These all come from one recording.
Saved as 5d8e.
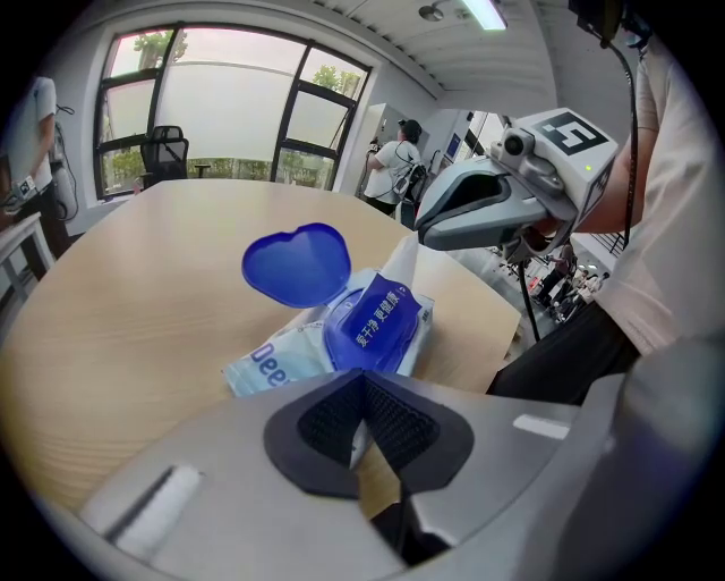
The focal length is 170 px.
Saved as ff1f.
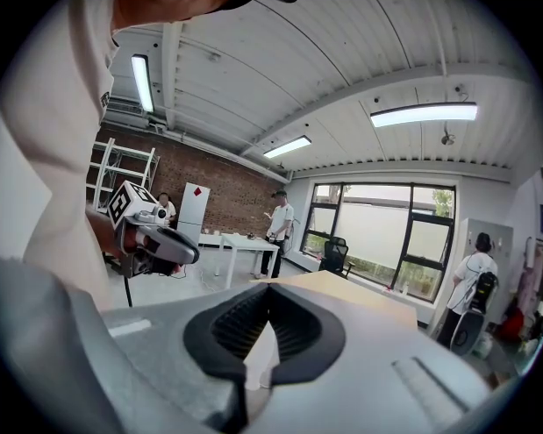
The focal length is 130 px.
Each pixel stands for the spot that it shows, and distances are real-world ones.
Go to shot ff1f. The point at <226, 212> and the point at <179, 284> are one hundred one inches apart.
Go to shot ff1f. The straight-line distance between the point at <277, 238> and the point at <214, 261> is sixty-three inches.
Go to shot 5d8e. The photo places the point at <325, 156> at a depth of ninety-six inches.
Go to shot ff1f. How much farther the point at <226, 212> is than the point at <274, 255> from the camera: sixty-two inches.
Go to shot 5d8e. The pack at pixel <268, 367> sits five inches from the camera.
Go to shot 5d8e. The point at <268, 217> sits fifteen inches from the camera.
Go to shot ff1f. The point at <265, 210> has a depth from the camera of one hundred eighty-seven inches.
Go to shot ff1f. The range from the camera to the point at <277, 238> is one hundred inches.
